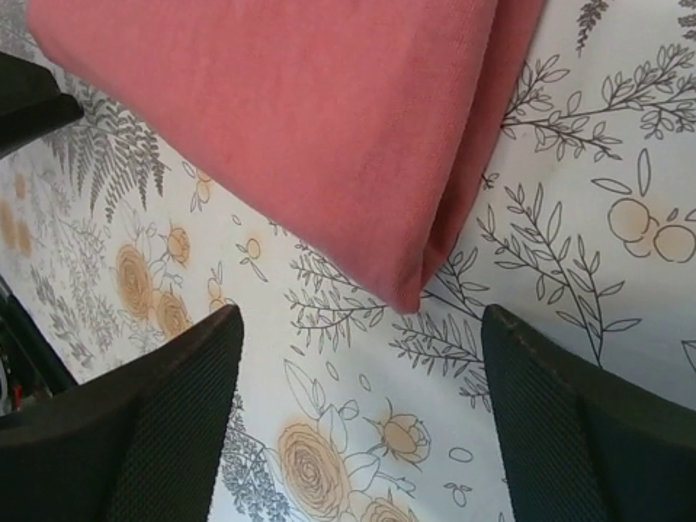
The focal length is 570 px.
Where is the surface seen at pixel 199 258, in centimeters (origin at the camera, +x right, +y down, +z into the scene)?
(-6.5, -0.1, 25.2)

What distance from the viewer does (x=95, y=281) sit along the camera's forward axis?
0.340 metres

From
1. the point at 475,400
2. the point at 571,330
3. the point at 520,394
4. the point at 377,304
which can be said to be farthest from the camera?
the point at 377,304

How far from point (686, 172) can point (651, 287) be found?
2.5cm

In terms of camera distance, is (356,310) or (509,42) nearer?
(509,42)

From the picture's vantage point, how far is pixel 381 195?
0.460 ft

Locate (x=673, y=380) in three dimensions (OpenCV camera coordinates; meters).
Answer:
(0.071, 0.026, 0.121)

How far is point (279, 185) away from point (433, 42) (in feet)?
0.210

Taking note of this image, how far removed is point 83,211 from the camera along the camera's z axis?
0.336 metres

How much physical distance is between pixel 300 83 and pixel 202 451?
0.098 meters

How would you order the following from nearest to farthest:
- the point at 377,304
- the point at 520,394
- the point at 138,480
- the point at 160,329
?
the point at 138,480, the point at 520,394, the point at 377,304, the point at 160,329

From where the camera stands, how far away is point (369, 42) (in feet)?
0.458

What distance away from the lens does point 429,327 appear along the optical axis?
167mm

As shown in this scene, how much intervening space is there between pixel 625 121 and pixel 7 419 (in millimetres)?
125

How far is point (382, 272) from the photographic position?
144 millimetres

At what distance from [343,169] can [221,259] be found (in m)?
0.107

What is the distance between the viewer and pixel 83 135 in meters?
0.319

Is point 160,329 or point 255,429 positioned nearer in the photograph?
point 255,429

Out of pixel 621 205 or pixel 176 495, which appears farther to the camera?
pixel 621 205

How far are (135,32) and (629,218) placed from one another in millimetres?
186

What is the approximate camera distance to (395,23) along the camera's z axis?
132 millimetres

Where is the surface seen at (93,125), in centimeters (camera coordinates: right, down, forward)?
(-13.6, -7.3, 30.7)

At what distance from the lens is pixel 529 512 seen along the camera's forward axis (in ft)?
0.352
